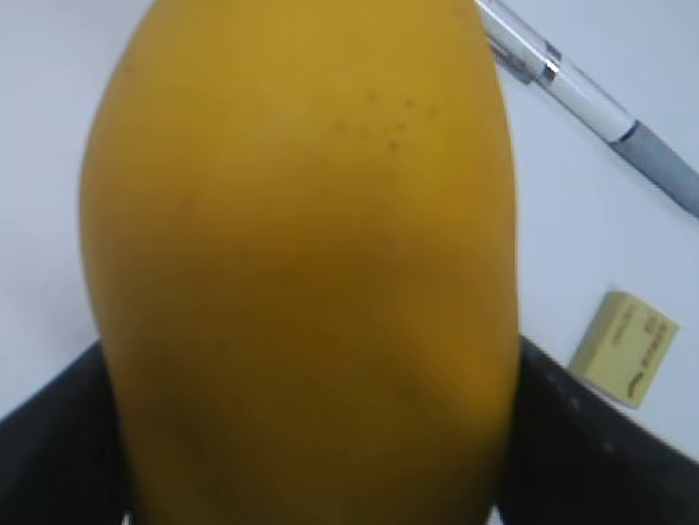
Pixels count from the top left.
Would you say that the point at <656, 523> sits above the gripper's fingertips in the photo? no
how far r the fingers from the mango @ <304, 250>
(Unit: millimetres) 51
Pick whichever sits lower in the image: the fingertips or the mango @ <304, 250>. the fingertips
